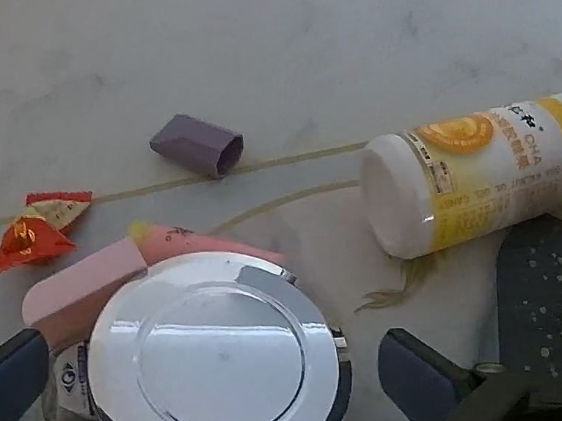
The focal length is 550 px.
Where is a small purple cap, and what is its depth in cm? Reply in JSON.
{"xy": [197, 144], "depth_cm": 23.3}
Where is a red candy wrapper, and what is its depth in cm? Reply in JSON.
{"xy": [36, 229], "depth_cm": 20.3}
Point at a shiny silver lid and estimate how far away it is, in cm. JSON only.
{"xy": [219, 368], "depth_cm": 14.4}
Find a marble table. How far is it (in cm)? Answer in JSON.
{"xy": [219, 23], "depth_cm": 32.0}
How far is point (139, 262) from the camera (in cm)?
16.4
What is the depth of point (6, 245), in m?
0.200
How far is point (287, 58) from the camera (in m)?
0.289
